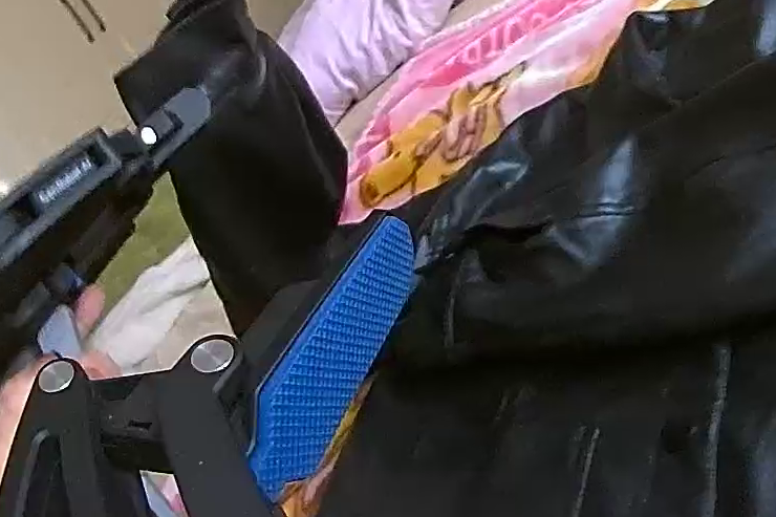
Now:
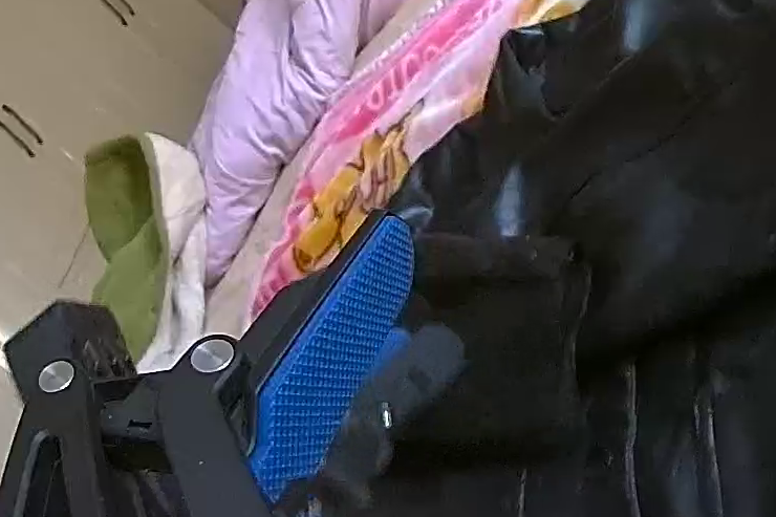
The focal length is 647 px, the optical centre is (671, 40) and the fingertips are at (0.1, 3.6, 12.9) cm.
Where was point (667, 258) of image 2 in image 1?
out of view
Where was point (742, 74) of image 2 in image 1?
out of view
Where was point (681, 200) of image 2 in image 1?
out of view
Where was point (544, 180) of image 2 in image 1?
[659, 157]
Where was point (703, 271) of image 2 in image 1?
out of view
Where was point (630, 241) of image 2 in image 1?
[743, 228]
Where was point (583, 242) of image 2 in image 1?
[695, 222]
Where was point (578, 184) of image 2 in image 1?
[696, 165]
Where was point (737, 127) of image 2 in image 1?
out of view
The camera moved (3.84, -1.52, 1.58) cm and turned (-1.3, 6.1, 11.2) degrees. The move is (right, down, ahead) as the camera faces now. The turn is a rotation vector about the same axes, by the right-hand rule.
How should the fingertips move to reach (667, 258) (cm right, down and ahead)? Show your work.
In image 1: out of view, so can't triangulate
Estimated depth ≈ 26.8 cm
Right of the camera ≈ -0.2 cm
Down from the camera ≈ 9.4 cm
Offset = (right, down, depth) - fingertips = (-0.2, 9.4, 26.8) - (0.1, 3.6, 12.9) = (-0.3, 5.8, 13.9) cm
If I closed now, would that point be between the fingertips? no
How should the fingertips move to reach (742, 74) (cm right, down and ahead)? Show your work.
In image 1: out of view, so can't triangulate
Estimated depth ≈ 30.9 cm
Right of the camera = (x - centre x) · depth / focal length = (742 - 671) · 30.9 / 647 = 3.4 cm
Down from the camera = (y - centre y) · depth / focal length = (74 - 40) · 30.9 / 647 = 1.6 cm
Offset = (right, down, depth) - fingertips = (3.4, 1.6, 30.9) - (0.1, 3.6, 12.9) = (3.3, -2.0, 18.0) cm
If I closed now, would that point be between the fingertips? no
